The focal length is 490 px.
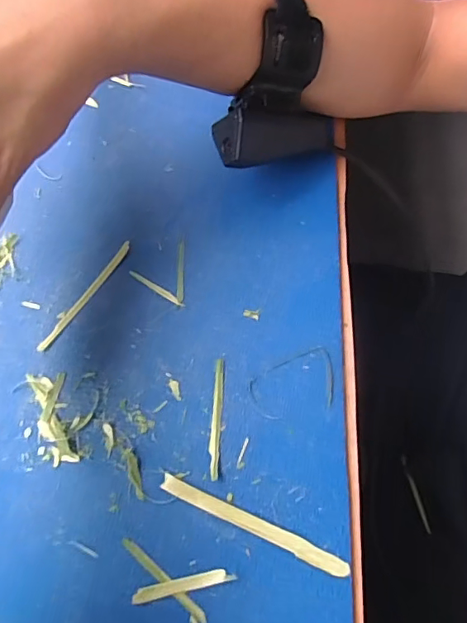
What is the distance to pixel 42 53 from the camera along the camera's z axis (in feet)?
0.668

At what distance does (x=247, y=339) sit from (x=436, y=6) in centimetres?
25.2

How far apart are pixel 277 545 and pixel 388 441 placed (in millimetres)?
324

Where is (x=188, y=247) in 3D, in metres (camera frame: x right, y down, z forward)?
(-0.028, -0.042, 0.314)

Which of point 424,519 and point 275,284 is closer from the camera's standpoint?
point 275,284

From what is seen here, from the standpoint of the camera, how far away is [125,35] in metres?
0.213

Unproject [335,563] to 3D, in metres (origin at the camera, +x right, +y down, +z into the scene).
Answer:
(0.052, 0.125, 0.261)

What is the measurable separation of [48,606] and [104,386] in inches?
4.19

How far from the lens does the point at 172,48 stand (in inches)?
9.11

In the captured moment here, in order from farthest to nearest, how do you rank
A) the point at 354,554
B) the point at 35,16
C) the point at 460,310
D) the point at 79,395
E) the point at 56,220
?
the point at 460,310 > the point at 56,220 > the point at 79,395 > the point at 354,554 > the point at 35,16

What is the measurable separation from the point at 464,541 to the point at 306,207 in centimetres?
39.0

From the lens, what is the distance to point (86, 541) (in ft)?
0.903

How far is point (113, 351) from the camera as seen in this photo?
0.987 feet

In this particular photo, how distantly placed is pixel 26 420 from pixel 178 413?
8.5 centimetres

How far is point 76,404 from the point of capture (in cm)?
29.3

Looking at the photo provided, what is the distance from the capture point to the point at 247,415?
0.935 ft

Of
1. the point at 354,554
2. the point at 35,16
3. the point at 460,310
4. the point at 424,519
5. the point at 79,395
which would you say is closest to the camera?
the point at 35,16

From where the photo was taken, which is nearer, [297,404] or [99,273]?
[297,404]

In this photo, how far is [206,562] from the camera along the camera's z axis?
0.267 meters

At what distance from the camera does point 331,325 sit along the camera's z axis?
29.4 cm

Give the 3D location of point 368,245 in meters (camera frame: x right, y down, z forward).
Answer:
(0.361, -0.178, 1.279)

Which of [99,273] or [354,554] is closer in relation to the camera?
[354,554]

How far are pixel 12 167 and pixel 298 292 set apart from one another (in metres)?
0.168
